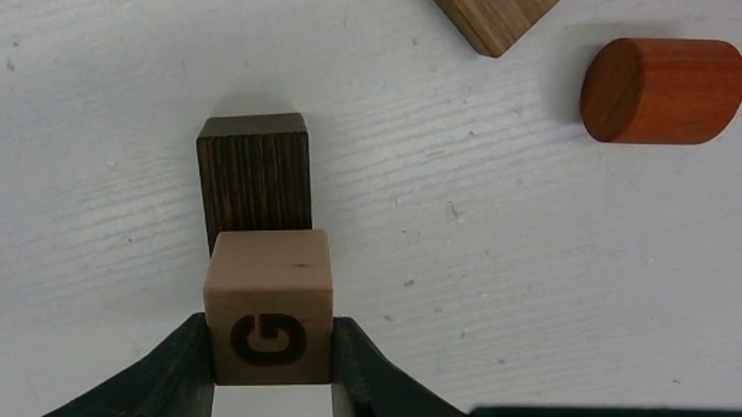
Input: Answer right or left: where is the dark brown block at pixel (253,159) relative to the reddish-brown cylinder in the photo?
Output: Left
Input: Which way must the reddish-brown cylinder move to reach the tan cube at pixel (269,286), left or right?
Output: Left
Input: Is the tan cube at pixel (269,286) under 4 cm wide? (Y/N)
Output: Y
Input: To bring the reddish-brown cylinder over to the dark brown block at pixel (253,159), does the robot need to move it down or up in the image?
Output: Down
